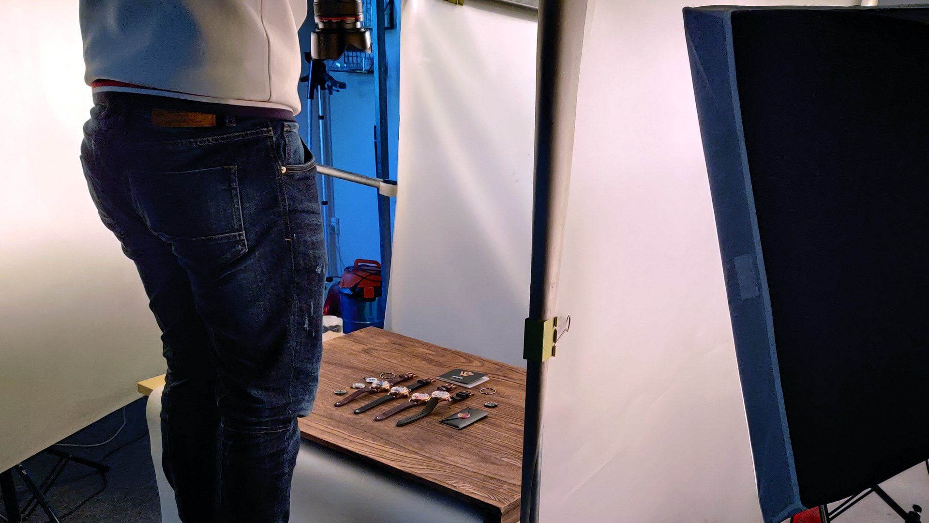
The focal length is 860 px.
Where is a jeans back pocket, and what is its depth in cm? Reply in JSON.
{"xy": [194, 214], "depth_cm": 120.2}
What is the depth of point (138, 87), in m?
1.195
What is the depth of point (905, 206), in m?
1.118
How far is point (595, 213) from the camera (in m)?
1.162
